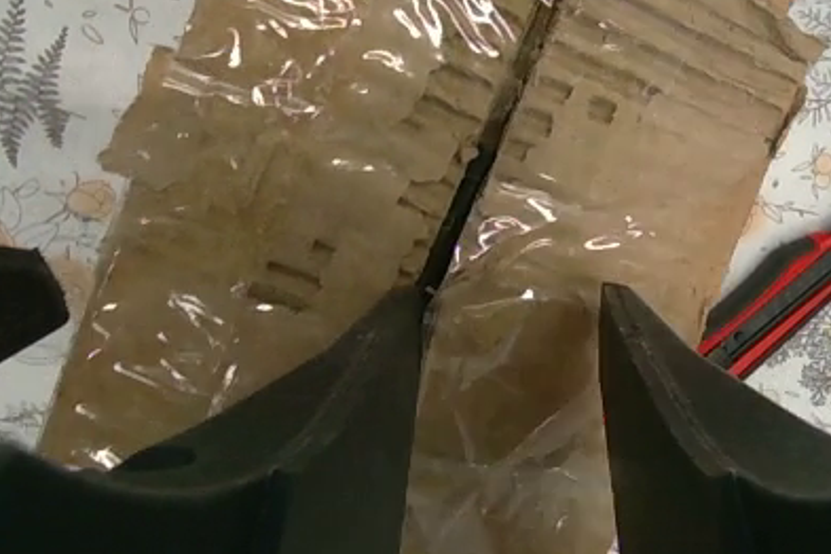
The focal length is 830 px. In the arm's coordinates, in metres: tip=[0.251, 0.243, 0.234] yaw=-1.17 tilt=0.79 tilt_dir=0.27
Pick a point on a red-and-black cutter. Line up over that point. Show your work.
Red-and-black cutter: at (806, 271)
Where the gripper would land: (510, 303)
Error right in the image ≈ 0.160 m
Error up in the image ≈ -0.035 m (measured in the arm's xy plane; from this camera angle, the point appears above the landing spot)
Image right, in the arm's axes = (cos(yaw), sin(yaw)) = (cos(-1.17), sin(-1.17)) = (0.390, -0.921)
Image up, in the arm's axes = (-sin(yaw), cos(yaw)) = (0.921, 0.390)
Move = error right · image right + error up · image up = 0.160 · (0.390, -0.921) + (-0.035) · (0.921, 0.390) = (0.030, -0.161) m
Goal = tip + move = (0.251, 0.243) + (0.030, -0.161) = (0.281, 0.082) m
Length of the move = √(0.030² + (-0.161)²) = 0.164 m
Lined up before the move (within 0.02 m)? 0.164 ≥ 0.02, so no
